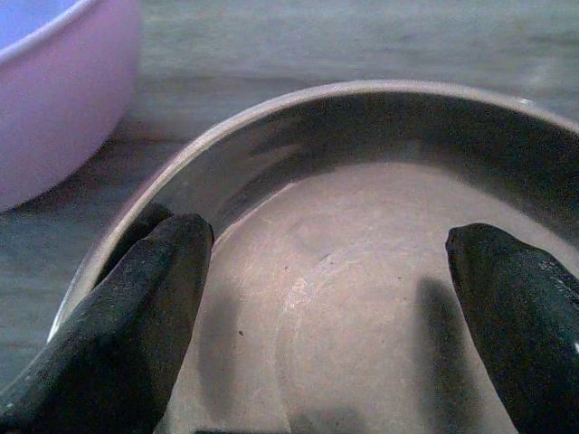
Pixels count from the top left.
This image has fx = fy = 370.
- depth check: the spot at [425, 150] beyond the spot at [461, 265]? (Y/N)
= Y
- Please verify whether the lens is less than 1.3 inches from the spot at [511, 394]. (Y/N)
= N
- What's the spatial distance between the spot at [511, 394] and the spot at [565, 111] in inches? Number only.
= 5.3
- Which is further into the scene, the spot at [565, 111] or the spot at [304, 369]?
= spot at [565, 111]
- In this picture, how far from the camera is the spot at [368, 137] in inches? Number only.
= 4.9
